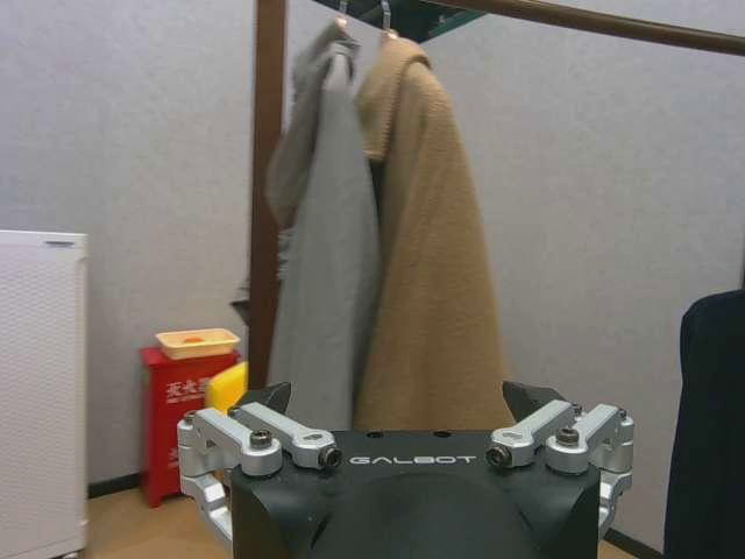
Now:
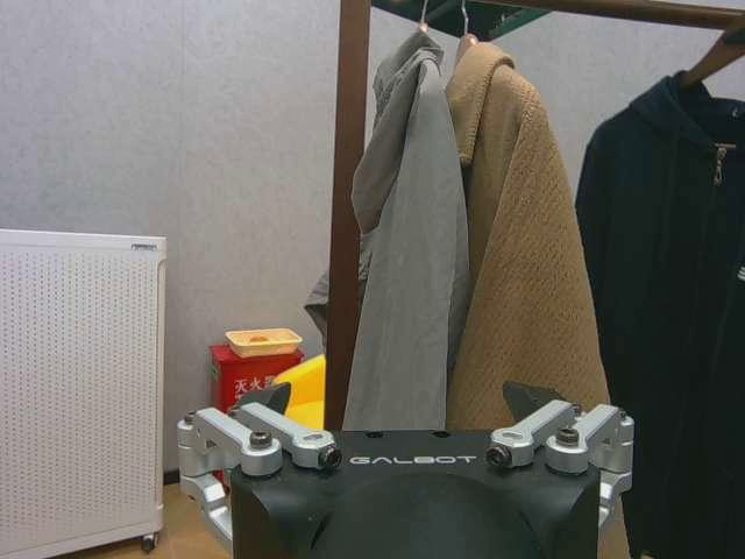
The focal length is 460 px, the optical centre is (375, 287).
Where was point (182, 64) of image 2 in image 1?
[102, 49]
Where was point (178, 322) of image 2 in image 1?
[104, 323]
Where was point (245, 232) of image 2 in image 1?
[176, 228]
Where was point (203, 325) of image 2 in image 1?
[131, 326]
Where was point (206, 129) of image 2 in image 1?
[131, 120]
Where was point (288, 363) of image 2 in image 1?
[223, 365]
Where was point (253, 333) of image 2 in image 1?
[187, 334]
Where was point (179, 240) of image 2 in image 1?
[103, 237]
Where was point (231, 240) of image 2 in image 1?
[161, 237]
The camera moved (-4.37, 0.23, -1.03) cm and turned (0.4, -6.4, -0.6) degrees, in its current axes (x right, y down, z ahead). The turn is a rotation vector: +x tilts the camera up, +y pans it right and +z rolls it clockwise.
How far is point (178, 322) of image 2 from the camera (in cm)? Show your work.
In image 1: (104, 323)
Lens distortion: small
Corrected for the turn = (104, 323) rotated by (-0.4, 6.4, 0.6) degrees = (169, 322)
Parallax in x = 169 - 178 = -9 px, too small to triangulate
Depth by eye ≈ 193.3 cm
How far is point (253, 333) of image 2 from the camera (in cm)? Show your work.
In image 1: (187, 334)
Lens distortion: small
Corrected for the turn = (187, 334) rotated by (-0.4, 6.4, 0.6) degrees = (244, 334)
Parallax in x = 244 - 253 = -9 px, too small to triangulate
Depth by eye ≈ 202.2 cm
